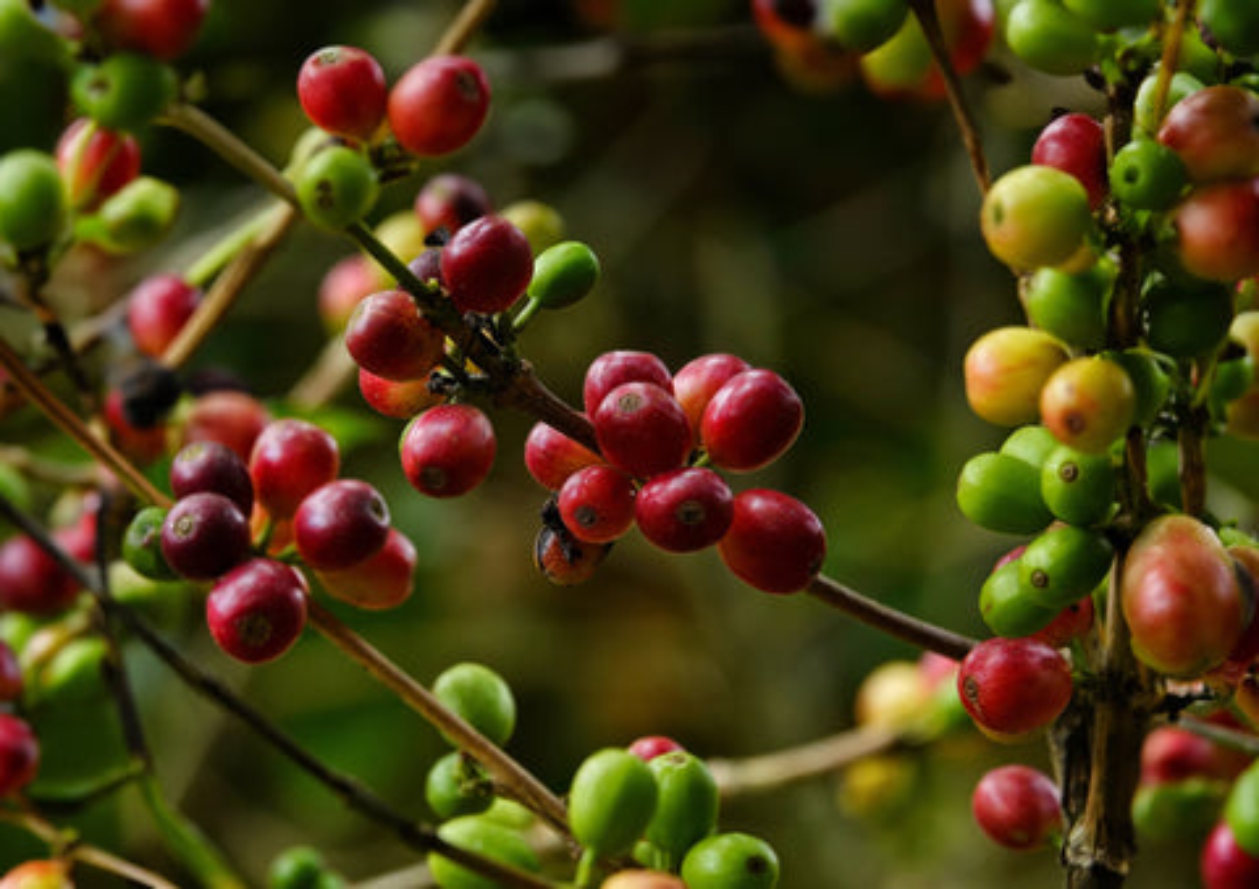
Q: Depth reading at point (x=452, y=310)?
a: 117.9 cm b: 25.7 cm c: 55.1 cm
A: b
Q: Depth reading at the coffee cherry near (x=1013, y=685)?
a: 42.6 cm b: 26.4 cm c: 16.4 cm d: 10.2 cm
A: b
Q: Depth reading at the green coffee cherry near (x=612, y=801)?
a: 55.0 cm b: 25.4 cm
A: b
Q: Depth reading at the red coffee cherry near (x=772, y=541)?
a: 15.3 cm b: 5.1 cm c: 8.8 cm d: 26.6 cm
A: d
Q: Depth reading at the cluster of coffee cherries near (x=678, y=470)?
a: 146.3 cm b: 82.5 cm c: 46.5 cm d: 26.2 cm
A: d
